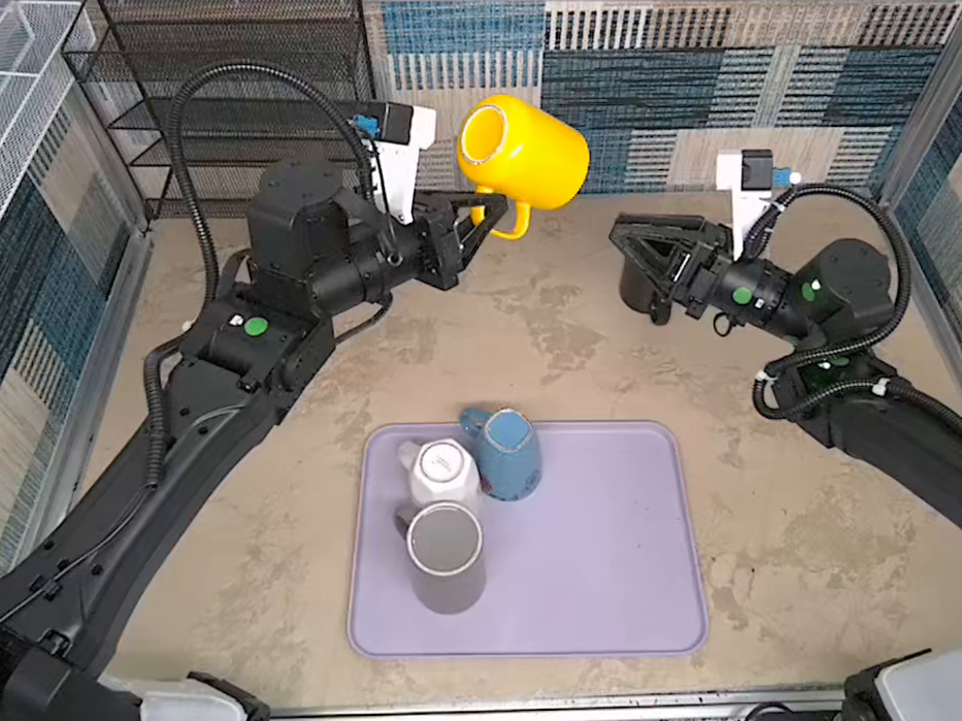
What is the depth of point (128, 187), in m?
1.220
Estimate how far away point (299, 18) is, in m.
1.016
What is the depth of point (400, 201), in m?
0.607
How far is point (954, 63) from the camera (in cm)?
105.7
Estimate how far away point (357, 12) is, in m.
0.958
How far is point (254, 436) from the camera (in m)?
0.516
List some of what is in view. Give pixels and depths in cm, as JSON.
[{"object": "grey mug", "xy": [443, 539], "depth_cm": 78.0}, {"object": "white pink mug", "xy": [443, 468], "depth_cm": 83.2}, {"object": "teal dotted floral mug", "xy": [505, 444], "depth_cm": 85.3}, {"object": "black wire mesh shelf", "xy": [191, 89], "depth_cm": 53.9}]
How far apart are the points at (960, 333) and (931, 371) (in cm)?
11.1
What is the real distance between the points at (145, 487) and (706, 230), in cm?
48.6
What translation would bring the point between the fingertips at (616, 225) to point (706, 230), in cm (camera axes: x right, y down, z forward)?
7.5, 0.6, -2.8
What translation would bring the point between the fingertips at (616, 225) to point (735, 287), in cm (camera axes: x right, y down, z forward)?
9.7, 5.6, -3.9
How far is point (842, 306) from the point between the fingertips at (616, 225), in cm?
20.6
